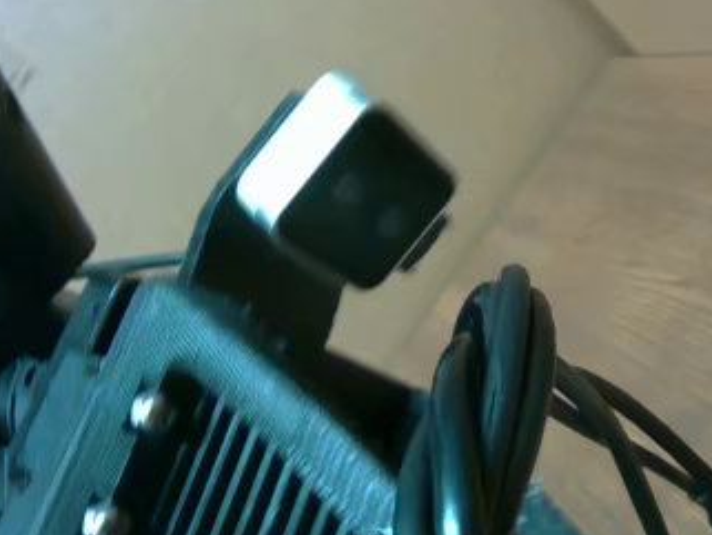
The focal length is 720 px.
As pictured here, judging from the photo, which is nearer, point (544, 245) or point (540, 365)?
point (540, 365)

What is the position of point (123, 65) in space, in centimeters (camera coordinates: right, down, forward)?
(-24.2, -21.3, 82.5)

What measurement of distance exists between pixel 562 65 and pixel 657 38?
0.140m

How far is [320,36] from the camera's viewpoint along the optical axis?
0.871 metres

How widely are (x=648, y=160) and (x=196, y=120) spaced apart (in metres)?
0.506

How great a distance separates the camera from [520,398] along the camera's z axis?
3.39 inches

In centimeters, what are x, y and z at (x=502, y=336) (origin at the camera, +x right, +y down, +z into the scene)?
(1.9, 0.9, 9.2)

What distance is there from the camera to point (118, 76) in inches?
32.56

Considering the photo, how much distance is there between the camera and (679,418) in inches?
20.56

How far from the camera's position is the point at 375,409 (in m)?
0.200

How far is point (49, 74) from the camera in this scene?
31.93 inches

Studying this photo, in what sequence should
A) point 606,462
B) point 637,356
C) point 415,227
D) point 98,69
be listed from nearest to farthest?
point 415,227 < point 606,462 < point 637,356 < point 98,69

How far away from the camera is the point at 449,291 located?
961mm

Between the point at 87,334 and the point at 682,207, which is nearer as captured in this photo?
the point at 87,334

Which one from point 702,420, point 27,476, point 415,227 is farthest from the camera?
point 702,420

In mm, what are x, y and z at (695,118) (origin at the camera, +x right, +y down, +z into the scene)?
(357, -158, 724)

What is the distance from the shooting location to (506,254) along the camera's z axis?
2.923 feet

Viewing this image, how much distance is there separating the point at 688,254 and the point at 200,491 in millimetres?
588

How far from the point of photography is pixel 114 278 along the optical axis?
162mm

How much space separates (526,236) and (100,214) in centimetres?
49.0

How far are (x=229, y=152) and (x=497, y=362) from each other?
0.817m

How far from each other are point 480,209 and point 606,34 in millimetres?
289

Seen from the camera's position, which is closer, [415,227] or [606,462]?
[415,227]
